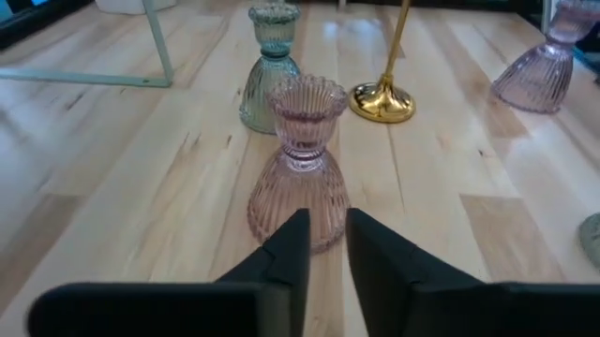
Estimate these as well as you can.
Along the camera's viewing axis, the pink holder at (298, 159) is 16.6 cm out.
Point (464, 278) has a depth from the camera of 6.1 cm.
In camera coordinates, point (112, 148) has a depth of 25.4 cm.
